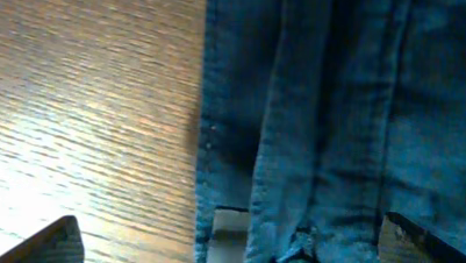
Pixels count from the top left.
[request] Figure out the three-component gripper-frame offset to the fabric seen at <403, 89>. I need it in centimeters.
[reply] For the tool tip to get to the fabric seen at <403, 89>, move it 4.8 cm to the right, 2.9 cm up and 2.4 cm forward.
